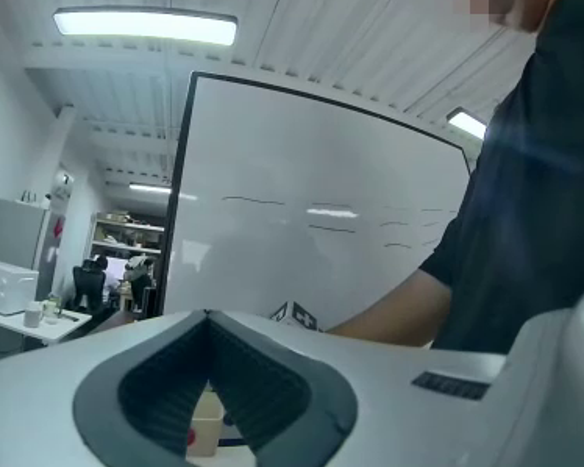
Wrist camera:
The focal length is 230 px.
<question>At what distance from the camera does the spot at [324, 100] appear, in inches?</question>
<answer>approximately 27.2 in</answer>
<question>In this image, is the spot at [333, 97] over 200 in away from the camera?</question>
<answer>no</answer>
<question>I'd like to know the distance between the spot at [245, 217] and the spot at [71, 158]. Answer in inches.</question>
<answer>approximately 116.2 in</answer>
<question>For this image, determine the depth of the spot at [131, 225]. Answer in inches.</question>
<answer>approximately 114.9 in</answer>
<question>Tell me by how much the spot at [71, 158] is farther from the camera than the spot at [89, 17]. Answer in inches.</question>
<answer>approximately 49.3 in</answer>
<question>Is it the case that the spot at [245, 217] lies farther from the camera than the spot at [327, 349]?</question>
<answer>yes</answer>
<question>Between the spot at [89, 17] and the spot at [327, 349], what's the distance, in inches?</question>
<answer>approximately 68.6 in</answer>
